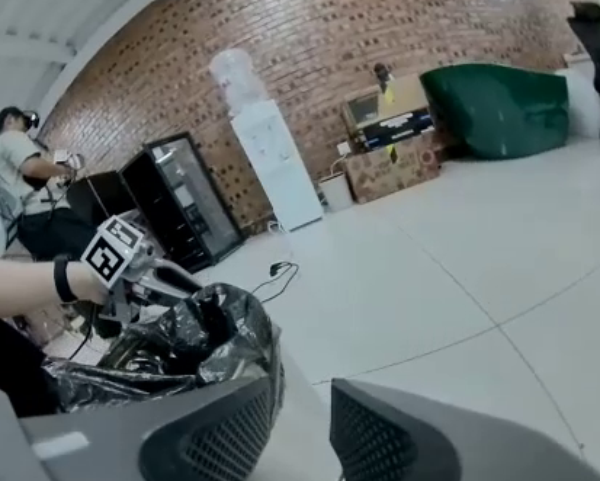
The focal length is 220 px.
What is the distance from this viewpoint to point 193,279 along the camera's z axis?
37.9 cm

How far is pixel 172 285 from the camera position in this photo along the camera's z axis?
1.194 feet

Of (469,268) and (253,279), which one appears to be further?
(253,279)

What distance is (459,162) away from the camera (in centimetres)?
148.4

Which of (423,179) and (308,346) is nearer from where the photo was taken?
(308,346)

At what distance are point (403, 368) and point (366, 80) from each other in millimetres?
1940

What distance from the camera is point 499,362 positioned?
0.269 m

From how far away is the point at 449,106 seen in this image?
1285 mm

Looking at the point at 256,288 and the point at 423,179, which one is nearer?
the point at 256,288

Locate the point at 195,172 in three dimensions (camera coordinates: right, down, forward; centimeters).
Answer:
(-83.8, -56.7, 167.3)

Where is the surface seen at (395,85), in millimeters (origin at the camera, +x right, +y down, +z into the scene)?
(602, -1020, 1223)

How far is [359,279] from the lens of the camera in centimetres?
69.8

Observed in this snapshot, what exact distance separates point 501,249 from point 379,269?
391 mm

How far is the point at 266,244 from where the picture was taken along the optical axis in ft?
5.075

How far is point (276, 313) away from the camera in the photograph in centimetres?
72.4

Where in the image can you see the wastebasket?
[291,410]

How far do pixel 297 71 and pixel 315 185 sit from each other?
0.920 metres

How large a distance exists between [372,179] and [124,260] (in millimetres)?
1415
